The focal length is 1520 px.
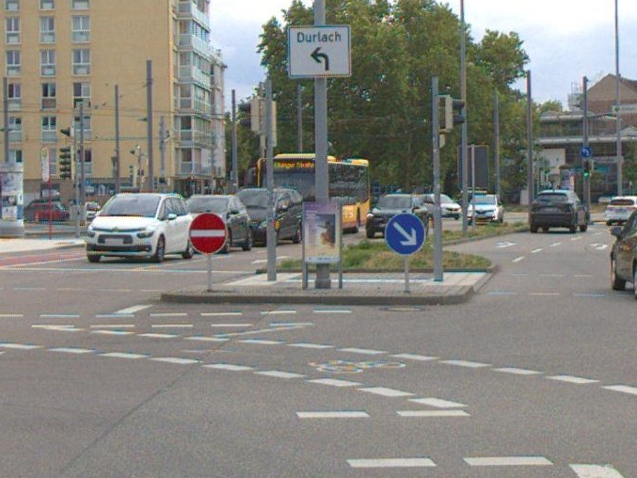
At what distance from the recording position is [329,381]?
41.2 ft

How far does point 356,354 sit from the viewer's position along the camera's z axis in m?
14.6

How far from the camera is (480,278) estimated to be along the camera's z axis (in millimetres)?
28100

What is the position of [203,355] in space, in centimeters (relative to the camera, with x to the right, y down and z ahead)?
(-110, 106, 1460)

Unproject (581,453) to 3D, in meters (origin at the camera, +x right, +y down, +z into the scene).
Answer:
(1.58, 1.22, 9.10)

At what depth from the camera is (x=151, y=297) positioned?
22995 millimetres

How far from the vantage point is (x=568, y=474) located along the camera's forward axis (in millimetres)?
8459

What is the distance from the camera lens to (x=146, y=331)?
1738cm

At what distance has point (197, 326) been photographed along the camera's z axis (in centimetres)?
1801

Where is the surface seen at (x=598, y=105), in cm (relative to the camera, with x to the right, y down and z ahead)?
(1455, -656, 7822)

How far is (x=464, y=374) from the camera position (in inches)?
516

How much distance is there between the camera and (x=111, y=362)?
14039 millimetres
